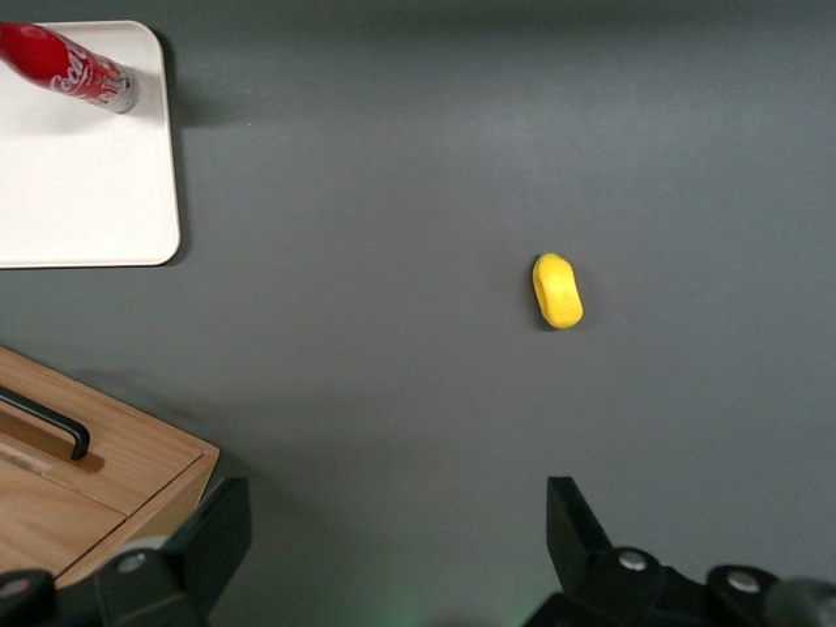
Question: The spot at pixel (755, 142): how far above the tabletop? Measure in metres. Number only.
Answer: 0.000

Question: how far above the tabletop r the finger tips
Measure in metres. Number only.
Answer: 0.439

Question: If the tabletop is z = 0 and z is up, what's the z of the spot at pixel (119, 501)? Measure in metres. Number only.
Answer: 0.162

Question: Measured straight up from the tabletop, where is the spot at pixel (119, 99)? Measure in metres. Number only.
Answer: 0.023

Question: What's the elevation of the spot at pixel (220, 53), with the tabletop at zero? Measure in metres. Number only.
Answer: 0.000

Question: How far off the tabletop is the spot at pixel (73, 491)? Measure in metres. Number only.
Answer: 0.172

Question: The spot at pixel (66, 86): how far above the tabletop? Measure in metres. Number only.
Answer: 0.092

